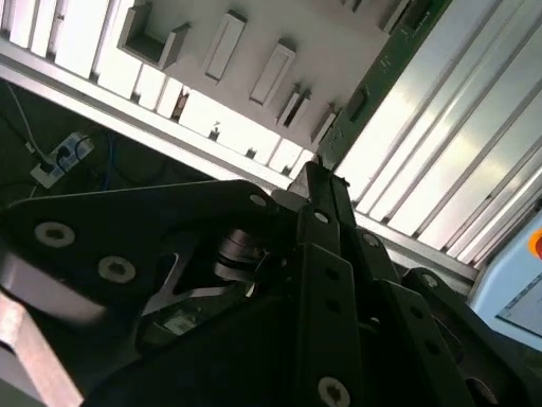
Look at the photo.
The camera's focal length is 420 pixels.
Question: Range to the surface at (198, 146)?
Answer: 42.3 cm

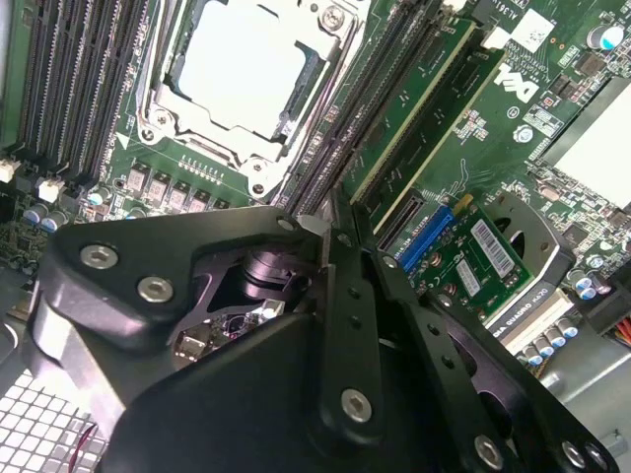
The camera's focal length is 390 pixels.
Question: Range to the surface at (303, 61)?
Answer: 15.6 cm

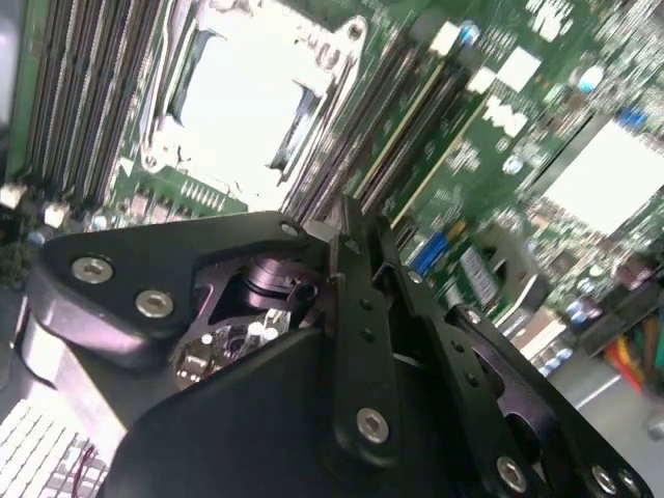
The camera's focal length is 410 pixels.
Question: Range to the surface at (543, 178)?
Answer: 19.1 cm

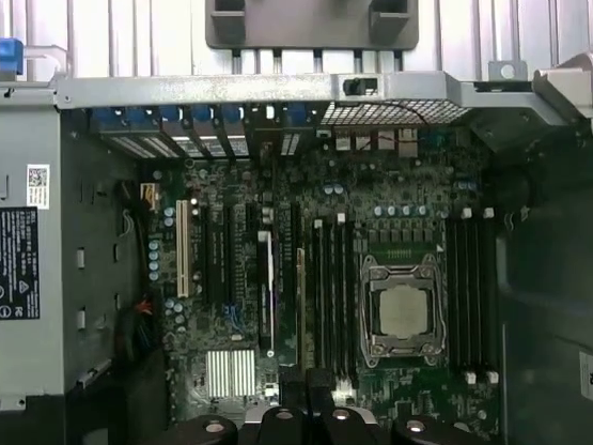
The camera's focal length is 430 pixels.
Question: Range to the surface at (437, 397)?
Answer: 39.6 cm

